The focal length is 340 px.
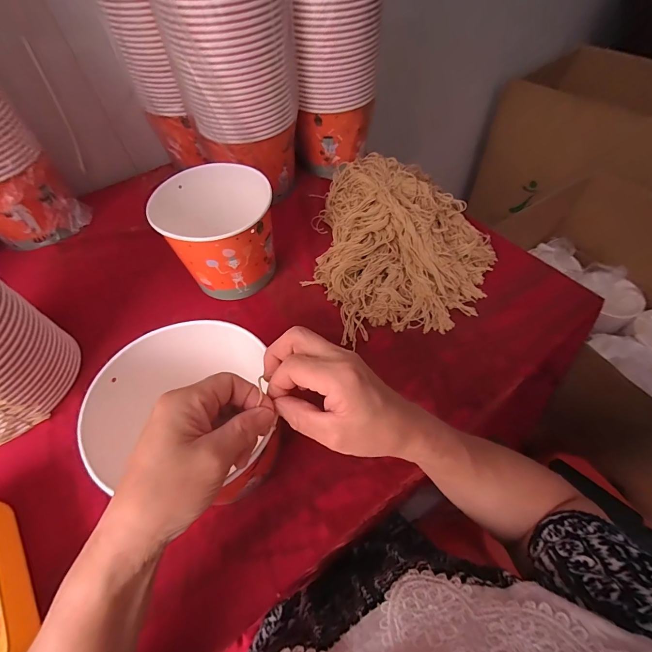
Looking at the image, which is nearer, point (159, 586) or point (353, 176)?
point (159, 586)

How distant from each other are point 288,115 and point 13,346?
19.66 inches

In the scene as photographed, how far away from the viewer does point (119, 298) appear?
549 mm

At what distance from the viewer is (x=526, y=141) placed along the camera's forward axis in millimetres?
1263

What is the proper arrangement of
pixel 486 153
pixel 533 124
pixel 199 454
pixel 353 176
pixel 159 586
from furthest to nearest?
1. pixel 486 153
2. pixel 533 124
3. pixel 353 176
4. pixel 159 586
5. pixel 199 454

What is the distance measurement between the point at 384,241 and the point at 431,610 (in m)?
0.431

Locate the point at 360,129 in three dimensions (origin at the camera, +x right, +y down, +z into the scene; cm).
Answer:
(6.4, -36.6, 62.6)

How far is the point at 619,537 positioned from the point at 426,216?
0.415 meters

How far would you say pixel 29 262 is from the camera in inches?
22.99

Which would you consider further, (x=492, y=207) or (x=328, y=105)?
(x=492, y=207)

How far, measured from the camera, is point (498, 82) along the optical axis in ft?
4.793

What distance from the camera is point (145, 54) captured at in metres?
0.523

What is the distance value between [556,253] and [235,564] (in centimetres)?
107.1

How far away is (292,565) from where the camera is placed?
0.326 metres

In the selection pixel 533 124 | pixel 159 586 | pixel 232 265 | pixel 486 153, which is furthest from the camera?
pixel 486 153

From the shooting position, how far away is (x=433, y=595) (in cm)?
24.7

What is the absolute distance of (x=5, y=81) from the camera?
21.05 inches

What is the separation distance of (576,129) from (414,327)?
3.410 ft

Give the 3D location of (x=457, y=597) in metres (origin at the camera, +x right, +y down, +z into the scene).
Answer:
(0.094, 0.194, 0.240)

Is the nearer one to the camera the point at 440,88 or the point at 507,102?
the point at 507,102

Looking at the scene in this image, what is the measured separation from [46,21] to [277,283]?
57.2cm

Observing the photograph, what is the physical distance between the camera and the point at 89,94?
24.96 inches

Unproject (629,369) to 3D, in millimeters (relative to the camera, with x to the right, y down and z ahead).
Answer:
(634, 91, 702)
